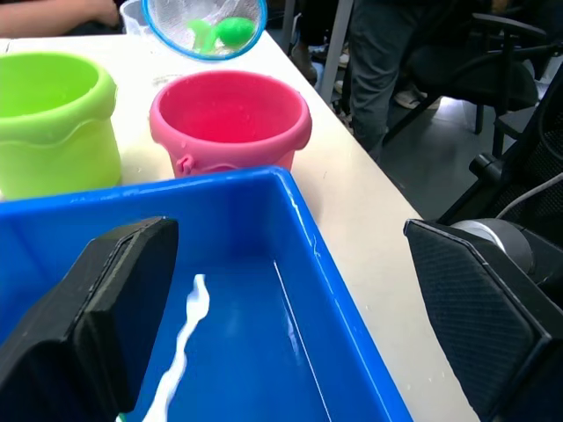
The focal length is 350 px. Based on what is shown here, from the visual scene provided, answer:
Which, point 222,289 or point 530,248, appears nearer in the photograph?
point 222,289

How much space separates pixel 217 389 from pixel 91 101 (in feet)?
0.635

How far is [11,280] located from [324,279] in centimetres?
18.0

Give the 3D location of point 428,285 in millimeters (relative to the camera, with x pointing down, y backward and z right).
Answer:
(18, -86, 37)

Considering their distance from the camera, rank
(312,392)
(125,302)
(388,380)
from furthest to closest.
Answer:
1. (312,392)
2. (388,380)
3. (125,302)

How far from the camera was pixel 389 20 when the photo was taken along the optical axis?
0.904 meters

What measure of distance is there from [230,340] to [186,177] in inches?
3.77

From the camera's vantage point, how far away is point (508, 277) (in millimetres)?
64

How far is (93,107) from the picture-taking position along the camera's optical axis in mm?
225

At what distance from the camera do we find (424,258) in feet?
0.288

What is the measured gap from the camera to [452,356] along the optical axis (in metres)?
0.076

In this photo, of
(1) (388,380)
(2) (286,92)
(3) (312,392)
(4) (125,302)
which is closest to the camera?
(4) (125,302)

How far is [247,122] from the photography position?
285 mm

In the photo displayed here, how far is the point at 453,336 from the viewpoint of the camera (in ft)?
0.246

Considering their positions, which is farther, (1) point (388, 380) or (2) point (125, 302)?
(1) point (388, 380)

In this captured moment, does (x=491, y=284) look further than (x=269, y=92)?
No

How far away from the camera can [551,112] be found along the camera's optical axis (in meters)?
0.449

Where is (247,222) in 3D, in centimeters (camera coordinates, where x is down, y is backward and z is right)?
(0.6, -21.3, -2.0)

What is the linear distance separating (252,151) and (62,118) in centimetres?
12.3

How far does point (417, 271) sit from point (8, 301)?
0.226 metres

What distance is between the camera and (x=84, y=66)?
0.255 metres

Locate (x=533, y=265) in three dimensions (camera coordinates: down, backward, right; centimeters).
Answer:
(4.5, -29.7, 22.2)

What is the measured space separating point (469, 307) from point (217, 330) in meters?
0.151
